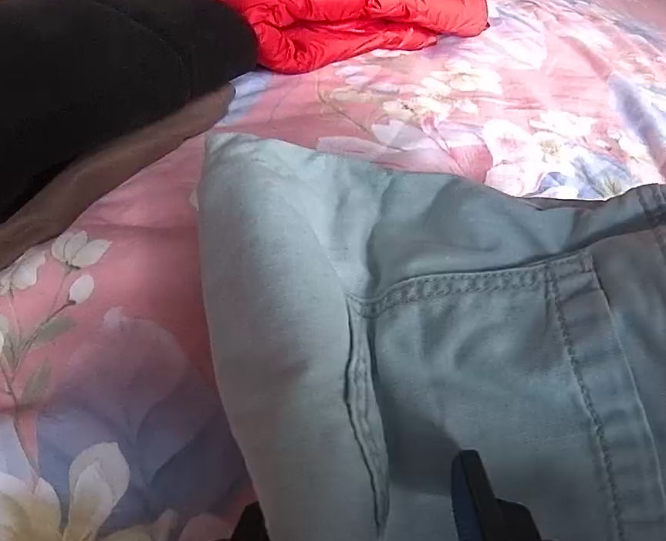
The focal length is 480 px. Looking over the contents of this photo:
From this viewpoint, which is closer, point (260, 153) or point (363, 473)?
point (363, 473)

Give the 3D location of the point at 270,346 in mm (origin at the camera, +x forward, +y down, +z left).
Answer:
(101, 16, 14)

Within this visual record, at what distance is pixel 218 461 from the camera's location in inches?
6.20

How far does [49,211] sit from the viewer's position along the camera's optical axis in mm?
236

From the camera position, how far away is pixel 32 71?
22.0 centimetres

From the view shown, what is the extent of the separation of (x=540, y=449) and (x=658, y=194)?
104 millimetres

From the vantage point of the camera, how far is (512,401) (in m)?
0.115

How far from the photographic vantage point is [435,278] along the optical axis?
13.6 cm

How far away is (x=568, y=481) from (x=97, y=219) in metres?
0.243

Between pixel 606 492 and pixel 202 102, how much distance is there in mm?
301

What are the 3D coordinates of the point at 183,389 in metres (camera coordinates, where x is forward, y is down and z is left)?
(0.175, 0.044, 0.059)

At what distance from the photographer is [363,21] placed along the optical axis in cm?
35.0

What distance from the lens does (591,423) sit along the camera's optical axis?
10.7 centimetres

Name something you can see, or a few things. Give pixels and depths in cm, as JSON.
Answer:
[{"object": "pink floral bed", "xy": [8, 319], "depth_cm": 19.6}]

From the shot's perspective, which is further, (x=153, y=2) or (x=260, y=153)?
(x=153, y=2)

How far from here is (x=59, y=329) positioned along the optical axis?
0.642 feet

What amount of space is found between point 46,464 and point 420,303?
0.514 feet

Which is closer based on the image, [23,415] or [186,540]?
[186,540]
